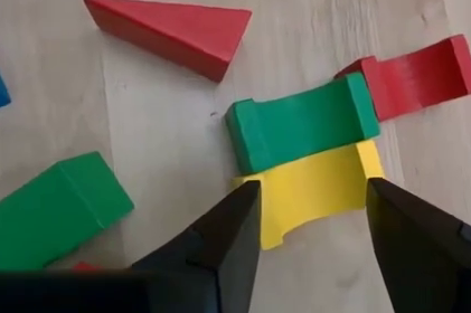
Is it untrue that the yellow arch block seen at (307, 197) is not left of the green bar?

No.

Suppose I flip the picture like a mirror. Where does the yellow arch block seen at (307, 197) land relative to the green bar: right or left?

Left.

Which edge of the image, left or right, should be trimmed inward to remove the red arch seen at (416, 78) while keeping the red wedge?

Right.

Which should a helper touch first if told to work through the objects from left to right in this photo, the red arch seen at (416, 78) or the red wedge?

The red wedge.

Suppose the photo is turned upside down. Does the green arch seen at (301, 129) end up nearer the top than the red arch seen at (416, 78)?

Yes.

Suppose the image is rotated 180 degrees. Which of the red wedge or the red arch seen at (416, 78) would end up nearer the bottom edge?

The red wedge.

